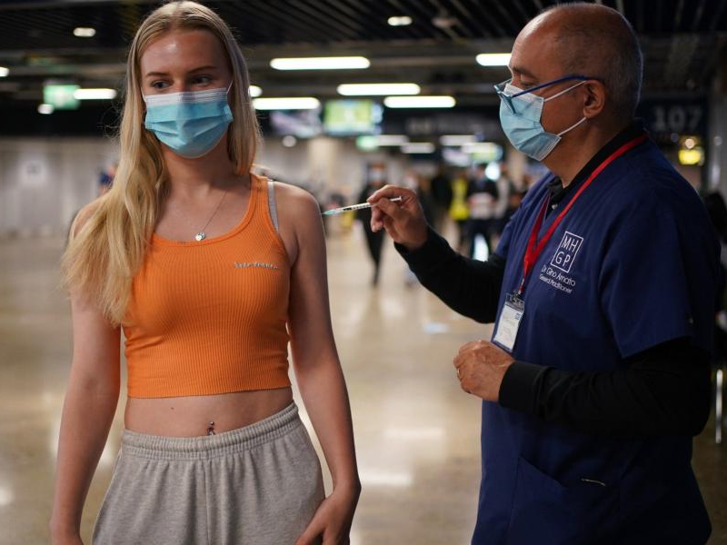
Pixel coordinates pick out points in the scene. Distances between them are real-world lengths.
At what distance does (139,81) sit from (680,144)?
65.5 ft

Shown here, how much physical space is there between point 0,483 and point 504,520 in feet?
11.4

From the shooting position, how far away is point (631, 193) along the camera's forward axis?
1.44 meters

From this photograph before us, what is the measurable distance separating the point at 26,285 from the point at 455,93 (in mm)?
9015

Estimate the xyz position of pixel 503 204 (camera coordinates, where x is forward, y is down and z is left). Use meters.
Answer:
(14.53, -1.15, -2.38)

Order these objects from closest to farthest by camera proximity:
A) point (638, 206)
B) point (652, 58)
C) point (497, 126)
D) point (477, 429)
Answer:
1. point (638, 206)
2. point (477, 429)
3. point (652, 58)
4. point (497, 126)

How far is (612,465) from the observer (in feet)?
4.98

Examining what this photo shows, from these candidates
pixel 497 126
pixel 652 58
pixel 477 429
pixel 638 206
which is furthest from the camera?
pixel 497 126

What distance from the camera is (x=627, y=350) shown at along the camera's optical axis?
1.39m

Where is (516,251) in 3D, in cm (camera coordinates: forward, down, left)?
(177, -4, -32)

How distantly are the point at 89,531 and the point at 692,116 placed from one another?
509 inches

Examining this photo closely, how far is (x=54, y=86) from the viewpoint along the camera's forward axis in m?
14.8

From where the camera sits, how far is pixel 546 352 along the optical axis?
5.08ft

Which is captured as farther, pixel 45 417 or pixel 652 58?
pixel 652 58

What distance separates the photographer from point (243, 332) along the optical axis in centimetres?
149

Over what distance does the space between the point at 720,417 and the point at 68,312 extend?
289 inches

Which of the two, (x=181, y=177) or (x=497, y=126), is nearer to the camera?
(x=181, y=177)

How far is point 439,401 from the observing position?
5929 mm

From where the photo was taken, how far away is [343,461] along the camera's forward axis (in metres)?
1.60

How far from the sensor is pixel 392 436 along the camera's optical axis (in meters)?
5.12

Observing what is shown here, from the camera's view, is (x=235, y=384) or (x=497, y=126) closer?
(x=235, y=384)

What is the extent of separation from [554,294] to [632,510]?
1.31 ft

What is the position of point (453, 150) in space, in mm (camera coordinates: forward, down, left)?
(36336, -5173, -3827)
